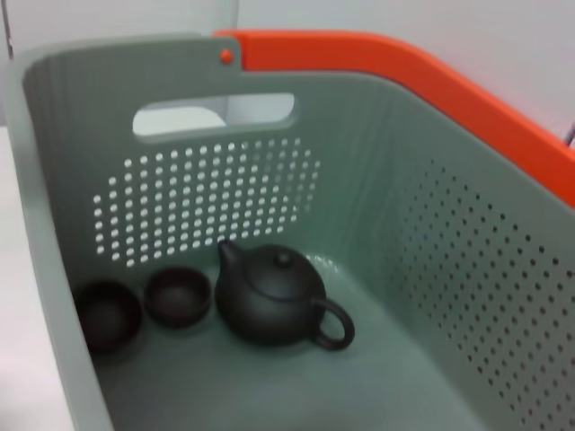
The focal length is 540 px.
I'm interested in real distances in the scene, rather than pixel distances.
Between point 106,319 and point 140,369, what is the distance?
0.132ft

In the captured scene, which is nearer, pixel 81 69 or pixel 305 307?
pixel 81 69

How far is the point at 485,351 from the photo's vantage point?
359mm

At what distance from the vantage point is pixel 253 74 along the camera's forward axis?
0.34 meters

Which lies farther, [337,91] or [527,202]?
[337,91]

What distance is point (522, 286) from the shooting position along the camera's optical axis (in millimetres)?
324

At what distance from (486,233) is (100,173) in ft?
0.78

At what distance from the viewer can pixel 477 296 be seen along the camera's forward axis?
13.97 inches

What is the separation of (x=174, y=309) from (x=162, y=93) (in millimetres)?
155

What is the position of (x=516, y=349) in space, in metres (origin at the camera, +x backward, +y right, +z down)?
(-0.338, 0.137, 0.081)

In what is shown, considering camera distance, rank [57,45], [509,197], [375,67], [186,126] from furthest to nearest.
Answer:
1. [186,126]
2. [375,67]
3. [509,197]
4. [57,45]

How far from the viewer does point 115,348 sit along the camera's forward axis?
14.16 inches

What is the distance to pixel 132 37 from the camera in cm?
29.9

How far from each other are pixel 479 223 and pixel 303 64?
15.0 cm

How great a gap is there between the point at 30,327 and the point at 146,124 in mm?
281

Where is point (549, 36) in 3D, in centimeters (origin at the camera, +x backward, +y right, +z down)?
(-29.7, 13.9, -9.9)

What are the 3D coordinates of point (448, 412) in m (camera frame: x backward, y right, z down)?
(-0.380, 0.108, 0.134)

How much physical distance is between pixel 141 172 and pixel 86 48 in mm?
89

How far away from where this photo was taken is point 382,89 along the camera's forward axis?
1.214 feet

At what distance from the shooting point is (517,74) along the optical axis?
0.32m

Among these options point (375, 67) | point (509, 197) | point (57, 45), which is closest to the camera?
point (57, 45)

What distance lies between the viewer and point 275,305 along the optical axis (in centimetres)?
37.0

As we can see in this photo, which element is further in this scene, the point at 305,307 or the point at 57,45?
the point at 305,307
